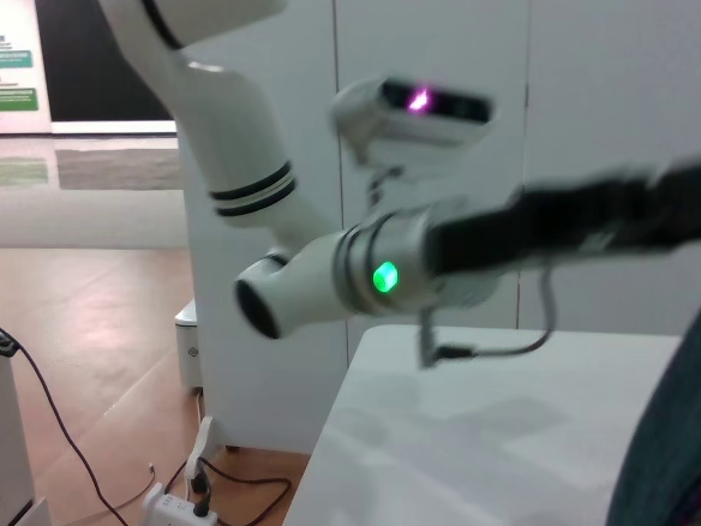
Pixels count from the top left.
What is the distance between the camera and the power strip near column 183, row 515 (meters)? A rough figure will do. 1.5m
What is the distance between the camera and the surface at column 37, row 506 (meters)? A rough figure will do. 1.4m
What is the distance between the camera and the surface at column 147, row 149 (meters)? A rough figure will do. 5.3m
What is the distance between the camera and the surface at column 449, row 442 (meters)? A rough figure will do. 0.5m
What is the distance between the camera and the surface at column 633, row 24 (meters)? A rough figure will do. 1.3m
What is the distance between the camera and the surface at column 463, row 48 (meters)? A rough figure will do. 1.4m
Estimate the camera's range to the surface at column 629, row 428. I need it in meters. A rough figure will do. 0.5m
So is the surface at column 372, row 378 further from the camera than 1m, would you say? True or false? false
